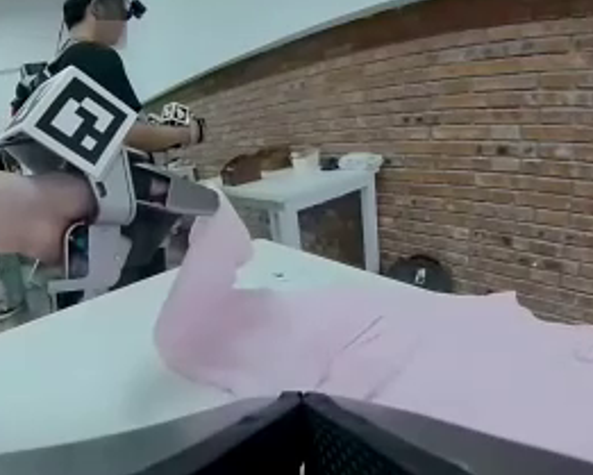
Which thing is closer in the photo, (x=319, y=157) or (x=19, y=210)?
(x=19, y=210)

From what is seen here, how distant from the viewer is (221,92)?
2.26m

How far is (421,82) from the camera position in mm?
1249

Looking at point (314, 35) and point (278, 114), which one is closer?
point (314, 35)

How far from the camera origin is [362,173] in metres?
1.46

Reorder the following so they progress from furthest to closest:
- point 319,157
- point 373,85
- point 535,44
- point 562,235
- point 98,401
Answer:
point 319,157, point 373,85, point 562,235, point 535,44, point 98,401

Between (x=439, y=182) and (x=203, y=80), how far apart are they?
1.92m

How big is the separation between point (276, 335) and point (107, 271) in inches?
8.02

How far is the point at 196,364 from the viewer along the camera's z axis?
358mm

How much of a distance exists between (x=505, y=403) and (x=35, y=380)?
503 mm

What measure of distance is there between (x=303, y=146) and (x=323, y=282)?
55.97 inches

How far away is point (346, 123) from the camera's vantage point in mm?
1586

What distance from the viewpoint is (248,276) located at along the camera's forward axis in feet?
1.87

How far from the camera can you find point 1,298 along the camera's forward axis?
7.955ft

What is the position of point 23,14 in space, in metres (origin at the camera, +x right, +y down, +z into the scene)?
(-3.032, -2.443, 2.803)

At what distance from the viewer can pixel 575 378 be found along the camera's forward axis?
0.797 feet

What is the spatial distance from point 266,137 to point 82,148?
1.91 m

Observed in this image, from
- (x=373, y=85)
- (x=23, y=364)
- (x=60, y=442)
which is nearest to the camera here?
(x=60, y=442)

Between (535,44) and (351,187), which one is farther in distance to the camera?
(351,187)

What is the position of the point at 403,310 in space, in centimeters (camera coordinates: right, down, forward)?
(12.6, 8.6, 39.1)

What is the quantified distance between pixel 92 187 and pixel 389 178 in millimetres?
1419

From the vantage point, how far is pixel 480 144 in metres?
1.16

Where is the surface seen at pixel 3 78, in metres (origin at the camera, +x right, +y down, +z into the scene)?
(-3.199, -1.711, 2.869)
